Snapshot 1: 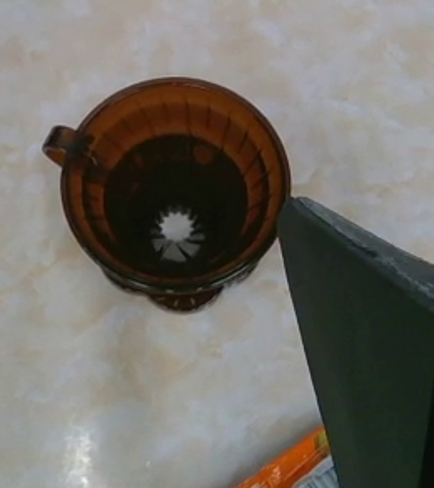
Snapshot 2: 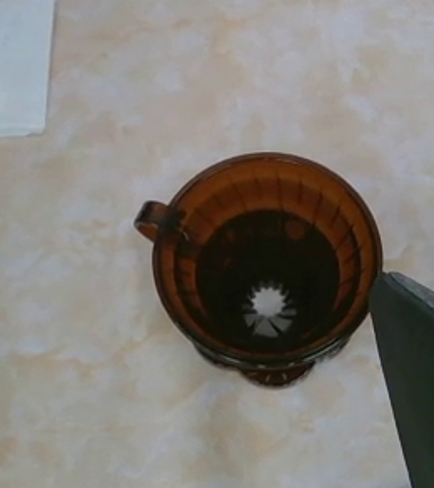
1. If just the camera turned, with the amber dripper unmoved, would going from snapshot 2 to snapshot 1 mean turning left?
no
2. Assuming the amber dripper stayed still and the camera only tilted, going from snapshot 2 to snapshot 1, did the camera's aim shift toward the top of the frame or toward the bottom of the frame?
toward the bottom of the frame
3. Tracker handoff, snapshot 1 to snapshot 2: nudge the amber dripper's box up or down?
down
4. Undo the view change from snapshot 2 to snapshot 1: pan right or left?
left
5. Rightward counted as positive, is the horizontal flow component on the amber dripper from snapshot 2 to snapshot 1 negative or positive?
negative
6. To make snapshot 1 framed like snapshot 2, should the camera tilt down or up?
up
